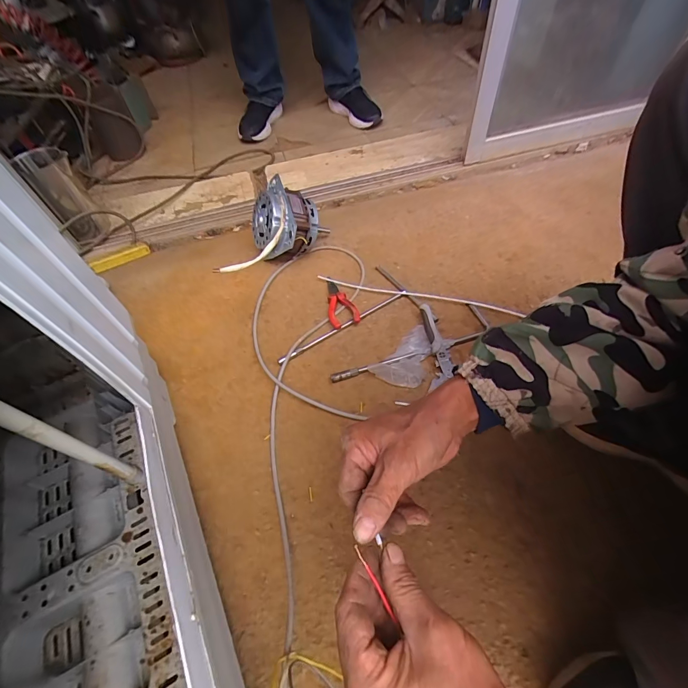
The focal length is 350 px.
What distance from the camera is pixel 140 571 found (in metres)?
0.379

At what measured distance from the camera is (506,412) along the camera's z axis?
29.4 cm

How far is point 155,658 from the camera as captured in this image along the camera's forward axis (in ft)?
1.110

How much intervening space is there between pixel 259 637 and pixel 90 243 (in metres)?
1.005

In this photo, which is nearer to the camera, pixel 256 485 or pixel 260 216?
pixel 256 485

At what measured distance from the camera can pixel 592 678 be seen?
1.158 feet

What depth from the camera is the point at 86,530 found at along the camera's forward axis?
0.418 metres

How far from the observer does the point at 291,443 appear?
1.795ft

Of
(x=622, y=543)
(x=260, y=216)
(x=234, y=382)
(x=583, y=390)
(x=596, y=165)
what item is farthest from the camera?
(x=596, y=165)

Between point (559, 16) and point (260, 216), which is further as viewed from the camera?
point (559, 16)

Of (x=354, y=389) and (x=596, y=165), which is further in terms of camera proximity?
(x=596, y=165)

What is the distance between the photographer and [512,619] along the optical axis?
1.335 feet

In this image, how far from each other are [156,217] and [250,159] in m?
0.372

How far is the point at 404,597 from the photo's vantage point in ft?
0.758

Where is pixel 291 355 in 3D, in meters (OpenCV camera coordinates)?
(-0.093, 0.020, 0.629)

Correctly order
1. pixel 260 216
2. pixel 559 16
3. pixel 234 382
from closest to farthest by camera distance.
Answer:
pixel 234 382, pixel 260 216, pixel 559 16

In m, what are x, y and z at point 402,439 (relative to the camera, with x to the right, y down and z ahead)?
(0.046, 0.075, 0.280)

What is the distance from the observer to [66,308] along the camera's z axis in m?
0.319

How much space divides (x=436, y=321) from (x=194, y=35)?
1.851 metres

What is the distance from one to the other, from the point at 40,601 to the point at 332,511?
0.327 metres

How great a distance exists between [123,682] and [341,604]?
29.9cm

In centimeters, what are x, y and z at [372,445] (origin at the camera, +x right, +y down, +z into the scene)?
(2.3, 8.3, 28.9)

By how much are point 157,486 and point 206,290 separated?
0.477 m
